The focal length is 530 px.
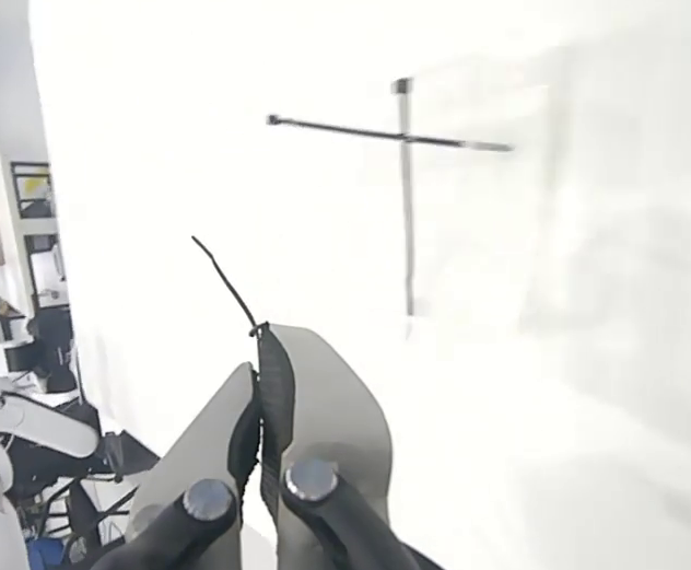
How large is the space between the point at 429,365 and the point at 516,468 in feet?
0.185

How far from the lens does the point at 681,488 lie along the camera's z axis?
0.163 metres

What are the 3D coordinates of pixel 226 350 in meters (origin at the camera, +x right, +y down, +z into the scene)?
(-0.090, 0.052, 0.372)

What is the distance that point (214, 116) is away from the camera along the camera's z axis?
0.355 meters

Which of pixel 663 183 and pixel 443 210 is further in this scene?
pixel 443 210

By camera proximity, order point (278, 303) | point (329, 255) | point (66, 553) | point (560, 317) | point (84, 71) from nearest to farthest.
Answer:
point (560, 317) < point (329, 255) < point (278, 303) < point (84, 71) < point (66, 553)

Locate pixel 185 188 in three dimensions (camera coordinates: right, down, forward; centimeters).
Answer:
(-12.8, -7.5, 39.9)

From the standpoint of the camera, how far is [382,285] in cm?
25.2

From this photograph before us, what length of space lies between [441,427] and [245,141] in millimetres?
215

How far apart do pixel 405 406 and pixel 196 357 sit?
0.752 feet

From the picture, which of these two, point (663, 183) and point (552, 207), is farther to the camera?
point (552, 207)

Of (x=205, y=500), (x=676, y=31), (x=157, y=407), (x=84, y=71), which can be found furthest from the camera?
(x=84, y=71)

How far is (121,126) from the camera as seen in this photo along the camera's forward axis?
0.486m

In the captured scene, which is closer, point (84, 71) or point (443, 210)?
point (443, 210)

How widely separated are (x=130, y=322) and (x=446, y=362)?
0.416 metres

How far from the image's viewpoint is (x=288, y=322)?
0.310 metres

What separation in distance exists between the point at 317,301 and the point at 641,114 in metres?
0.164

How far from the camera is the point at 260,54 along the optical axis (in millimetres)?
310

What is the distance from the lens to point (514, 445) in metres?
0.203

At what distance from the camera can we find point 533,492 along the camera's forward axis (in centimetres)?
19.8

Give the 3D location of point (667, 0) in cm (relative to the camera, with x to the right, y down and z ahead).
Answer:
(8.7, -7.6, 16.9)

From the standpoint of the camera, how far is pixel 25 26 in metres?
2.886

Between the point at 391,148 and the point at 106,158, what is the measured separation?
404 mm
